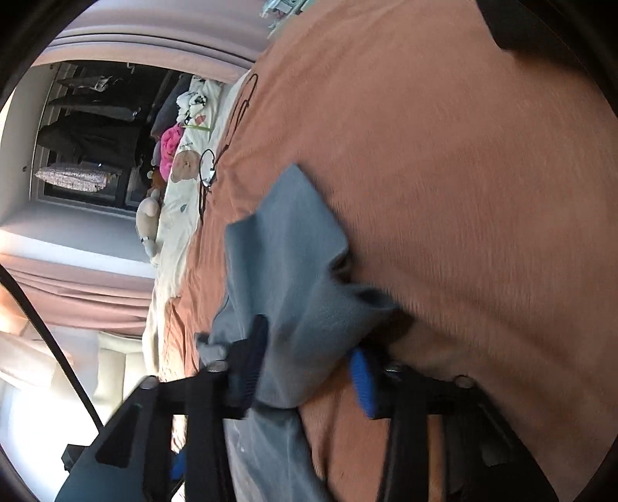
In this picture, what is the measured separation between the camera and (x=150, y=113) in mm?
1092

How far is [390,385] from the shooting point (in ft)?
0.225

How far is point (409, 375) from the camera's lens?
2.71 inches

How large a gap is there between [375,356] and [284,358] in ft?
0.180

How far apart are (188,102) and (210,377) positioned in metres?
1.530

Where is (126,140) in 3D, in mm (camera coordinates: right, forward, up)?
(-1168, 1116, 770)

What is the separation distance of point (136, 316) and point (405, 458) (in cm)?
177.1

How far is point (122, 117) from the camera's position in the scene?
1.012 m

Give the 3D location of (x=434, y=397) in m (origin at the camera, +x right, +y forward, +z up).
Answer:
(0.040, 0.060, -0.043)

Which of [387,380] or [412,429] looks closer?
[412,429]

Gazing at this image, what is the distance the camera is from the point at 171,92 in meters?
1.178

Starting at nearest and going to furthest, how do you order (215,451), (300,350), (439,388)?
(215,451) < (439,388) < (300,350)

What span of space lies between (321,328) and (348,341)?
0.047ft

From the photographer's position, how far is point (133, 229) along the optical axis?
139.4 cm

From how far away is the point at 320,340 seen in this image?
0.363 feet

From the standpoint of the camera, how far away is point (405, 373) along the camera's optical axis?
71 millimetres

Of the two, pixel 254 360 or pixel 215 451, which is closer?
pixel 215 451

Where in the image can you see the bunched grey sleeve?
(286, 251)
